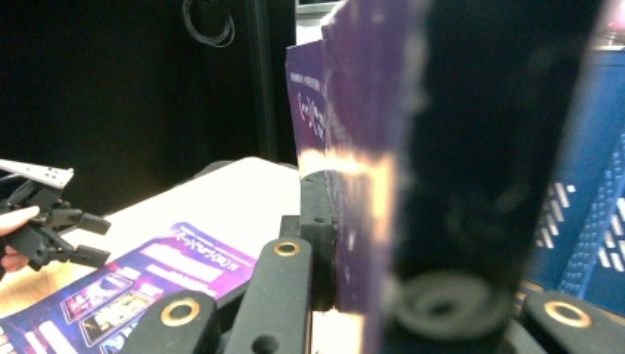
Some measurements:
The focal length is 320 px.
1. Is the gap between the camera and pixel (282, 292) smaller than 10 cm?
Yes.
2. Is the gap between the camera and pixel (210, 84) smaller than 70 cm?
No.
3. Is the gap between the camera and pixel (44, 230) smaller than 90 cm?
Yes.
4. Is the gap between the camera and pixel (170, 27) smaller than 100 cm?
No.
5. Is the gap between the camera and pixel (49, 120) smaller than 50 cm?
No.
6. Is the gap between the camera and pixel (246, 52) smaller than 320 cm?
Yes.
